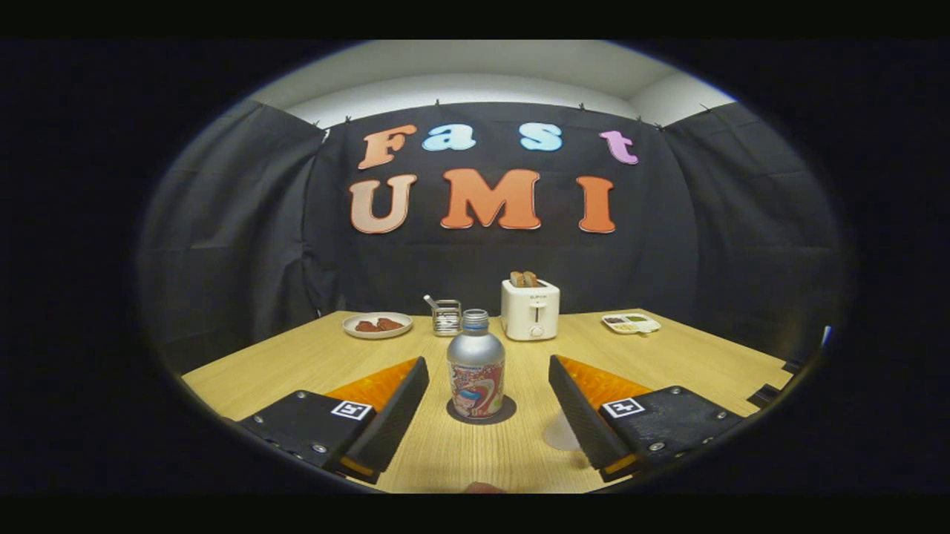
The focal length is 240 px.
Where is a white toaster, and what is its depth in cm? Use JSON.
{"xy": [529, 310], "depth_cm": 52.7}
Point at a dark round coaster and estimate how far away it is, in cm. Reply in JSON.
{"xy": [509, 409], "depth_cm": 29.3}
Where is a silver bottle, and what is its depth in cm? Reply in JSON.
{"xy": [476, 366], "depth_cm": 25.2}
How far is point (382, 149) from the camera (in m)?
0.805
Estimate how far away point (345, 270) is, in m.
0.895
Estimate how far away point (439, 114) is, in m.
0.770
